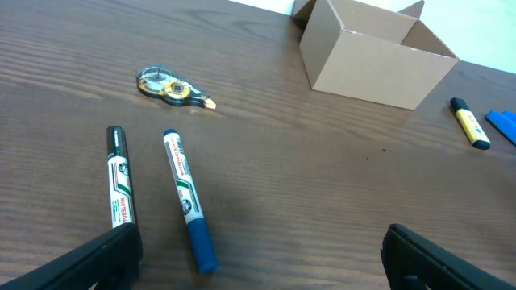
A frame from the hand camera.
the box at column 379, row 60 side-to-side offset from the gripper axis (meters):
right: 0.166
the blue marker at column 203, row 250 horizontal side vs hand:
left
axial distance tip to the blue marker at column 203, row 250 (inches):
2.8
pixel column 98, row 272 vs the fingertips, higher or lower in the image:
lower
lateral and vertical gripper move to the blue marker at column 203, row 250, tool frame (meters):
left: 0.042, down: 0.084
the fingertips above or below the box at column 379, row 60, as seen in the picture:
below
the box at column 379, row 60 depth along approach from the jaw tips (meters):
0.308
